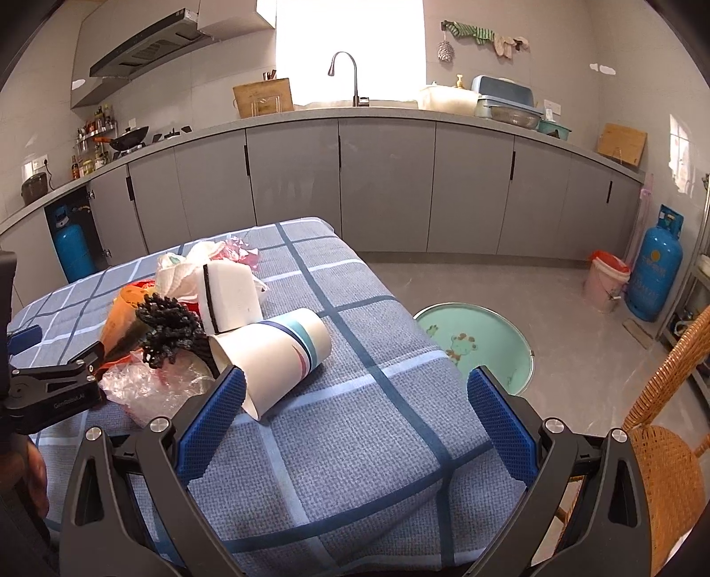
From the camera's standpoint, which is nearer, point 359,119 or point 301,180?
point 359,119

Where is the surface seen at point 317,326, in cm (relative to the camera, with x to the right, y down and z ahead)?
(-3.1, 2.8, 22.2)

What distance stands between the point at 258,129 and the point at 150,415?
123.1 centimetres

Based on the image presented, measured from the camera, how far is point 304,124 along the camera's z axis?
1.011 metres

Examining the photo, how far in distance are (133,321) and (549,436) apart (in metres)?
0.286

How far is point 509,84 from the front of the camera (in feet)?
3.520

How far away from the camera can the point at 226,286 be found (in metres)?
0.200

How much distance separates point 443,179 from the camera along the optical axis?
3.735 ft

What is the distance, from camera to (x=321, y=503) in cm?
13.5

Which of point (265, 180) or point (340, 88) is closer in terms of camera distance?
point (265, 180)

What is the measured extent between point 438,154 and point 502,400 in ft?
4.016

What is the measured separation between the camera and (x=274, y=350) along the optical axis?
0.624ft

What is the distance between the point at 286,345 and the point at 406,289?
3.525 feet

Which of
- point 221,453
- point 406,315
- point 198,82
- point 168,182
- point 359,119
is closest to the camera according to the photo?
point 221,453

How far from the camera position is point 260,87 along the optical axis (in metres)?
1.210

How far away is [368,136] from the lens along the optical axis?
3.414 ft

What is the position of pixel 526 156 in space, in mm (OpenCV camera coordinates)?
(835, -660, 1027)

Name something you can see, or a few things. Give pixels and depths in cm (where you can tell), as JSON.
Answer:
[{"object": "green basin", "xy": [479, 342], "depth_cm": 48.9}, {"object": "pink bucket", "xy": [606, 284]}, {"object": "grey cabinets", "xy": [382, 195], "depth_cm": 119.7}, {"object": "cloth", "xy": [355, 444], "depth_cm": 17.4}, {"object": "tipped paper cup", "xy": [275, 355], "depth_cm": 18.9}, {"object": "wicker chair", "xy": [666, 435]}]
